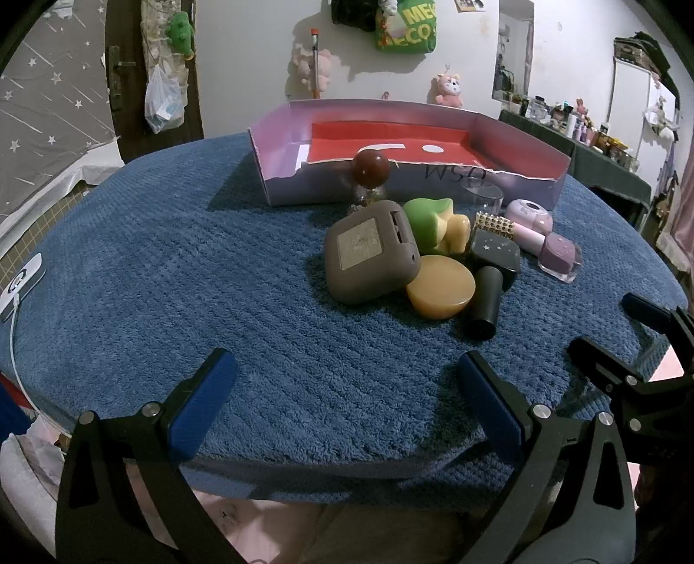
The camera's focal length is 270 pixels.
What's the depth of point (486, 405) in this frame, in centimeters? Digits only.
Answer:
7.9
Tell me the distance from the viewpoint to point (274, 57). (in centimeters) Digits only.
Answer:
101.0
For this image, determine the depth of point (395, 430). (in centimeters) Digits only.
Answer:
9.2
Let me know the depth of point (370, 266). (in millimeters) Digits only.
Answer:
124
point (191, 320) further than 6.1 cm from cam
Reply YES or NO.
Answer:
YES
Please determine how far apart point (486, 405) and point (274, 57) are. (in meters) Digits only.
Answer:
1.605
